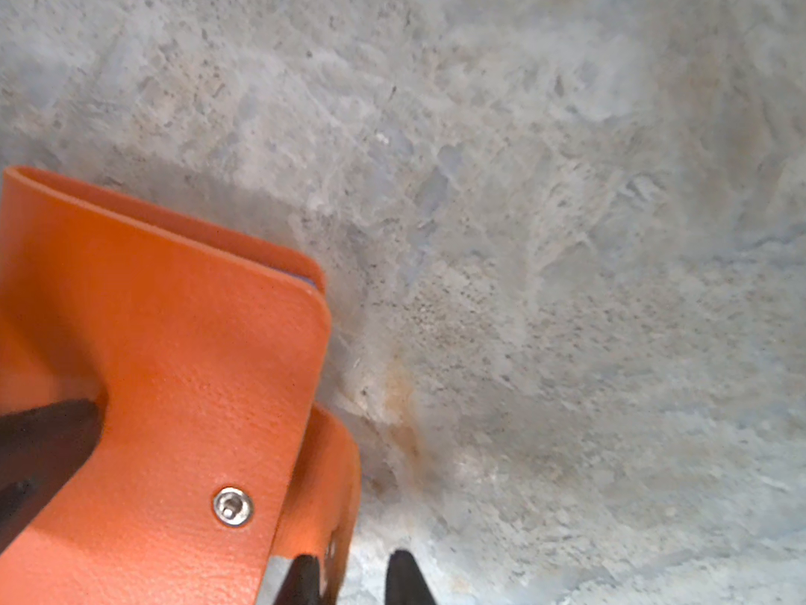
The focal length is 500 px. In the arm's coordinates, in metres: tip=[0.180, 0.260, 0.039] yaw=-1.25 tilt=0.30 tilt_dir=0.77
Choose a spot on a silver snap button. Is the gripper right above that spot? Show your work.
Silver snap button: at (232, 501)
Spot straight below the gripper: (343, 557)
Error right in the picture ≈ -0.023 m
Error up in the picture ≈ 0.009 m
Picture right, in the arm's axes = (cos(yaw), sin(yaw)) = (cos(-1.25), sin(-1.25)) = (0.315, -0.949)
Picture up, in the arm's axes = (-sin(yaw), cos(yaw)) = (0.949, 0.315)
Move = error right × picture right + error up × picture up = -0.023 × (0.315, -0.949) + 0.009 × (0.949, 0.315) = (0.001, 0.025) m
Target = tip + move = (0.180, 0.260) + (0.001, 0.025) = (0.181, 0.285) m
Length of the move = √(0.001² + 0.025²) = 0.025 m
Lined up (within 0.02 m)? 0.025 ≥ 0.02, so no
